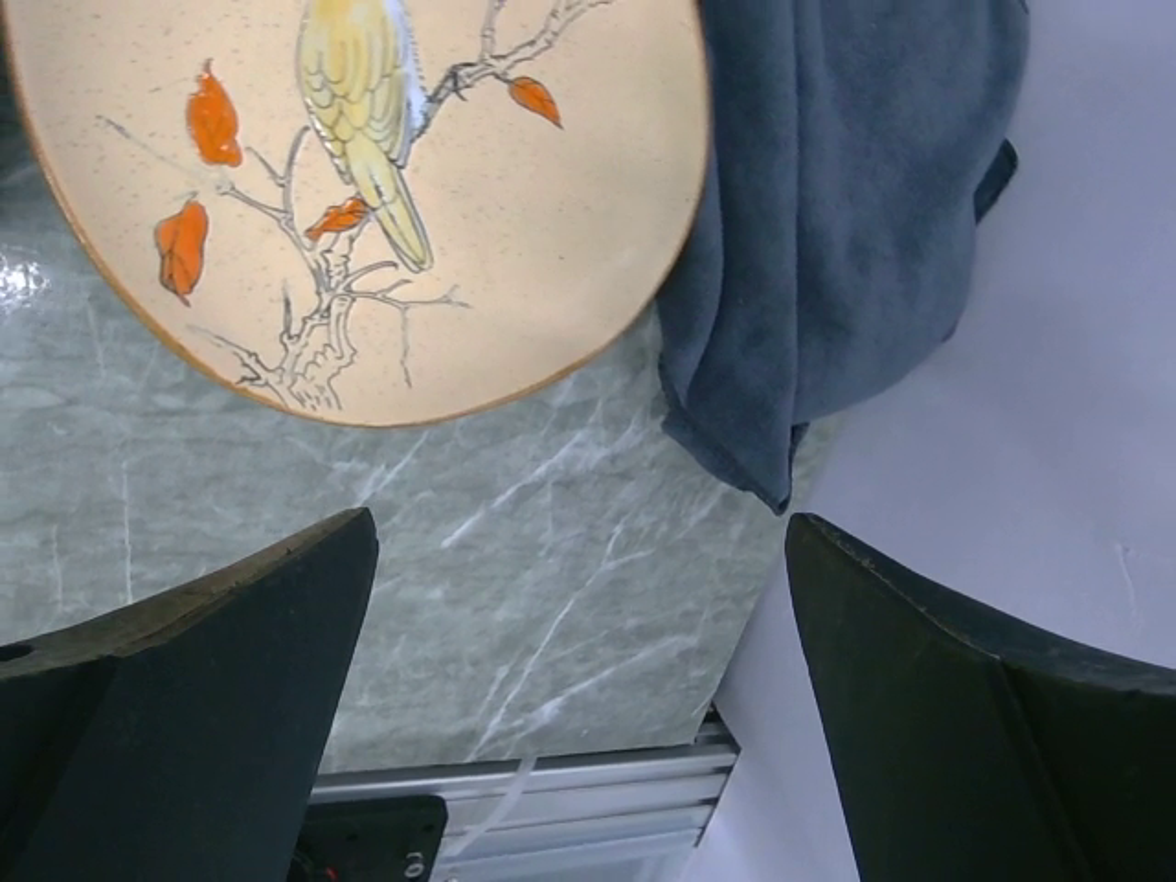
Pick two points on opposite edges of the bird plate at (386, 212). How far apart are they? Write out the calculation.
Actual size ≈ 19.3 cm
Edge pixels: (67, 213), (691, 213)
Size in pixels = 691 - 67 = 624 px
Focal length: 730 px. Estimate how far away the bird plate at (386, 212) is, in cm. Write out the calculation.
Depth = focal length × actual size / size in pixels = 730 × 19.3 / 624 = 22.6 cm
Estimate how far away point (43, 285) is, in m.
0.228
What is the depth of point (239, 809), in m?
0.096
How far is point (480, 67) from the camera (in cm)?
23.3
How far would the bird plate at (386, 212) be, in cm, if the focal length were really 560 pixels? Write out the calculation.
Depth = focal length × actual size / size in pixels = 560 × 19.3 / 624 = 17.3 cm
